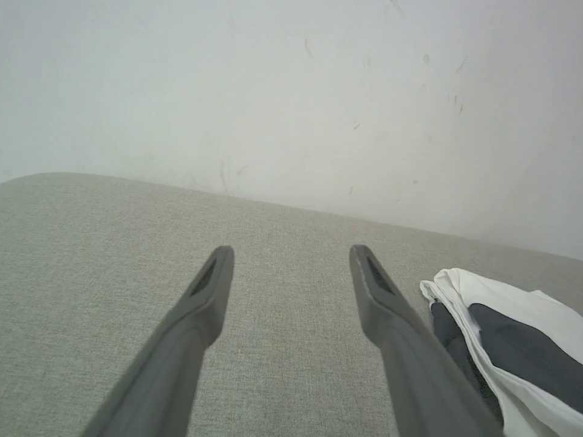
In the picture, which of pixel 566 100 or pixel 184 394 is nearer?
pixel 184 394

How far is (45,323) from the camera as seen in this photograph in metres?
0.224

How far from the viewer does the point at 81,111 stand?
1.787 feet

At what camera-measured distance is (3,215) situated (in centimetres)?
33.3

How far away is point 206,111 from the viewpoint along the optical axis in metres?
0.541

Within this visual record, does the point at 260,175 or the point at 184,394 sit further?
the point at 260,175

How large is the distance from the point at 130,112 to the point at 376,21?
453mm

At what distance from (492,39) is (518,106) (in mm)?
138

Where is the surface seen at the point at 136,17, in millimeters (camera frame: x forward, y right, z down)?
(459, -245, -317)

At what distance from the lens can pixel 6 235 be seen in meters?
0.303

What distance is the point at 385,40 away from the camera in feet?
1.551

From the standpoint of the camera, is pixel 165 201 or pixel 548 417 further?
pixel 165 201

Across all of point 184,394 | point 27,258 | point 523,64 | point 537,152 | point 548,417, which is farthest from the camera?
point 537,152

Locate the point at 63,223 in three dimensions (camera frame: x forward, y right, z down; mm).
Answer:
(332, -252, 6)

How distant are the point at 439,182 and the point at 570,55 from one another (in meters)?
0.310

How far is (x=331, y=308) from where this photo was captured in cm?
28.0

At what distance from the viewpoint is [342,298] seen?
0.295 meters

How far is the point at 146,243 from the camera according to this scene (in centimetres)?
32.2

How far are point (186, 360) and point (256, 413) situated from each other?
0.161 meters

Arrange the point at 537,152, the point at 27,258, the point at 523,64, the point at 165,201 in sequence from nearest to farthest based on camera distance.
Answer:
the point at 27,258, the point at 165,201, the point at 523,64, the point at 537,152

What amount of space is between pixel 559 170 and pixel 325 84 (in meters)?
0.529

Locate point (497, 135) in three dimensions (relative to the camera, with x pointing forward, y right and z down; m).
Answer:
(0.555, 0.398, -0.162)

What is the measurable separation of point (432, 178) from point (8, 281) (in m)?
0.652
